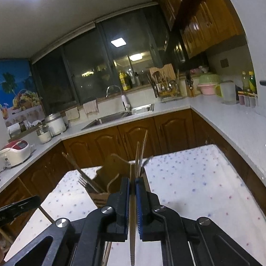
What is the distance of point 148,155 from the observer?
1428mm

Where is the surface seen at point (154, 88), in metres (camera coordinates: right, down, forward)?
(0.231, -0.486, 1.535)

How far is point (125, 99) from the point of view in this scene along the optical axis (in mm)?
1698

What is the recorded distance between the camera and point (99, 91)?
1977mm

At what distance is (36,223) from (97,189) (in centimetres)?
33.8

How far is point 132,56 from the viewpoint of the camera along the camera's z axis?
5.796 feet

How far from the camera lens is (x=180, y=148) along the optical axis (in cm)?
134.9

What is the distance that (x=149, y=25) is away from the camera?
1.585m

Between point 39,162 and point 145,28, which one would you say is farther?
point 145,28

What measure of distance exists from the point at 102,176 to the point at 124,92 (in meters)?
1.500

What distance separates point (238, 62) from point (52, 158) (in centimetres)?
200.3

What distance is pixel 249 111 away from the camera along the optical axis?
2.181ft

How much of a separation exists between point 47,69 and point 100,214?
2593 millimetres

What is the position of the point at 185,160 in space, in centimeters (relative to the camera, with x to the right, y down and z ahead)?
(20.7, 10.7, 54.0)

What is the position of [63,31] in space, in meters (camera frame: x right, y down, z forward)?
(-0.993, -1.513, 1.589)

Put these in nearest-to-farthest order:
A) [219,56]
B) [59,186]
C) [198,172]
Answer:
1. [198,172]
2. [59,186]
3. [219,56]

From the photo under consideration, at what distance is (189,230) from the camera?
0.059 meters

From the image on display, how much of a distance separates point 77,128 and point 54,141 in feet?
1.112

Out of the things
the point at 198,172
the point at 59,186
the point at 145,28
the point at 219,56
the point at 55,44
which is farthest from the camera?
the point at 55,44

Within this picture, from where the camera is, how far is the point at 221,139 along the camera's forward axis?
1.997ft

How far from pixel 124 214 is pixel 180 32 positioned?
197.5 cm

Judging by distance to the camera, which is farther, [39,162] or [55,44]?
[55,44]

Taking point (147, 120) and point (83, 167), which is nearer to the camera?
point (147, 120)
